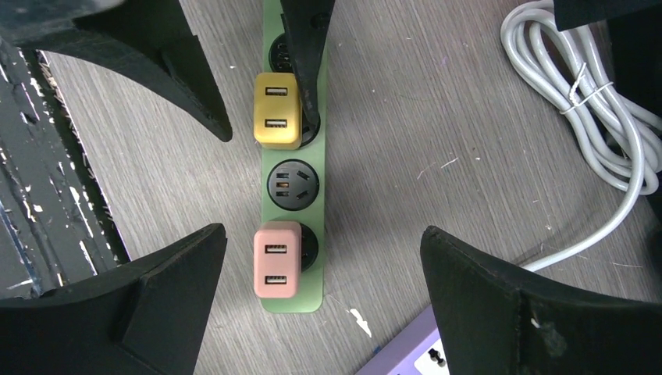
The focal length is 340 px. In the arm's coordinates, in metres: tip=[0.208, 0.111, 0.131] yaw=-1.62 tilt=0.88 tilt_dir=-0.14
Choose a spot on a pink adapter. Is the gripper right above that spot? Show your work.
Pink adapter: at (276, 240)
Going straight down, the gripper lands at: (307, 216)
Error right in the image ≈ -0.021 m
Error up in the image ≈ -0.010 m
Image right, in the arm's axes = (cos(yaw), sin(yaw)) = (cos(-1.62), sin(-1.62)) = (-0.049, -0.999)
Image up, in the arm's axes = (-sin(yaw), cos(yaw)) = (0.999, -0.049)
Move = error right × image right + error up × image up = -0.021 × (-0.049, -0.999) + (-0.010) × (0.999, -0.049) = (-0.009, 0.021) m
Target = tip + move = (0.208, 0.111) + (-0.009, 0.021) = (0.199, 0.132) m
Length of the move = √((-0.009)² + 0.021²) = 0.023 m
Lined up (within 0.02 m)? 0.023 ≥ 0.02, so no
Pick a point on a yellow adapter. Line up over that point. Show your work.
Yellow adapter: at (276, 108)
Going straight down, the gripper lands at: (307, 216)
Error right in the image ≈ -0.021 m
Error up in the image ≈ 0.064 m
Image right, in the arm's axes = (cos(yaw), sin(yaw)) = (cos(-1.62), sin(-1.62)) = (-0.049, -0.999)
Image up, in the arm's axes = (-sin(yaw), cos(yaw)) = (0.999, -0.049)
Move = error right × image right + error up × image up = -0.021 × (-0.049, -0.999) + 0.064 × (0.999, -0.049) = (0.065, 0.018) m
Target = tip + move = (0.208, 0.111) + (0.065, 0.018) = (0.273, 0.129) m
Length of the move = √(0.065² + 0.018²) = 0.067 m
Lined up to begin with (within 0.02 m)? 0.067 ≥ 0.02, so no
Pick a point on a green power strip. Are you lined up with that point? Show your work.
Green power strip: at (304, 302)
Going straight down, the gripper lands at: (307, 216)
Error right in the image ≈ -0.002 m
Error up in the image ≈ -0.061 m
Image right, in the arm's axes = (cos(yaw), sin(yaw)) = (cos(-1.62), sin(-1.62)) = (-0.049, -0.999)
Image up, in the arm's axes = (-sin(yaw), cos(yaw)) = (0.999, -0.049)
Move = error right × image right + error up × image up = -0.002 × (-0.049, -0.999) + (-0.061) × (0.999, -0.049) = (-0.061, 0.005) m
Target = tip + move = (0.208, 0.111) + (-0.061, 0.005) = (0.147, 0.116) m
Length of the move = √((-0.061)² + 0.005²) = 0.061 m
Lined up (within 0.02 m)? 0.061 ≥ 0.02, so no
